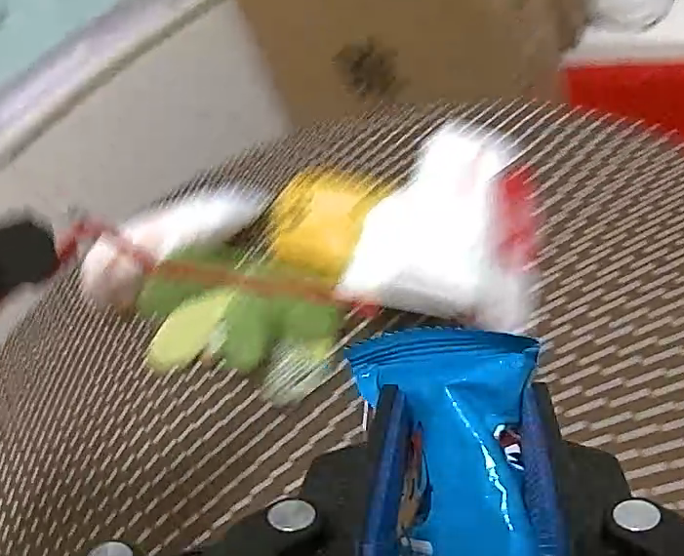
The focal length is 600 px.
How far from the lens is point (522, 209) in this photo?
0.282 metres

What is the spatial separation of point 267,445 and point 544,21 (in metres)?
0.988

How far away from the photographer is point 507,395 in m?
0.119

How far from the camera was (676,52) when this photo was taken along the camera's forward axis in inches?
39.62

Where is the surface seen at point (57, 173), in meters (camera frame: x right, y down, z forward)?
(-0.411, -0.140, 0.780)

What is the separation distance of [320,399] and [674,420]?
0.150 meters

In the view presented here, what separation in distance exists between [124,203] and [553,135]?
0.709 metres

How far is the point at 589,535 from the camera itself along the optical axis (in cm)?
7.3

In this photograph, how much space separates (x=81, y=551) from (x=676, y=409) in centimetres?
27.1

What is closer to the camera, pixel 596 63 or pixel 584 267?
pixel 584 267

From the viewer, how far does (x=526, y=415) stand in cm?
10.8

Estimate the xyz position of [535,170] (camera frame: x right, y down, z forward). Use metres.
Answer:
(0.110, -0.062, 0.328)

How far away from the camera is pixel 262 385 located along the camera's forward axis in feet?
0.939

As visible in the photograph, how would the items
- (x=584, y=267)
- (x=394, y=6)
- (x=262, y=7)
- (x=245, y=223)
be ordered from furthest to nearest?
(x=262, y=7)
(x=394, y=6)
(x=245, y=223)
(x=584, y=267)

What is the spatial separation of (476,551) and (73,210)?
0.838 meters

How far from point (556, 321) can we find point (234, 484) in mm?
156

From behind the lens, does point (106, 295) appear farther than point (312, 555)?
Yes

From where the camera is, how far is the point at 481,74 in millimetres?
860

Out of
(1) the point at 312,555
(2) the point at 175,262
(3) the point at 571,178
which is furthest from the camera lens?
(2) the point at 175,262

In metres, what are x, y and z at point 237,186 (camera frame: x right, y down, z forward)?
(-0.081, -0.068, 0.454)

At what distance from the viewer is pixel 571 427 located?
205mm

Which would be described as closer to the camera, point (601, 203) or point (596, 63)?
point (601, 203)

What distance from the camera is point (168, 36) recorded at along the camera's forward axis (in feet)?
2.947
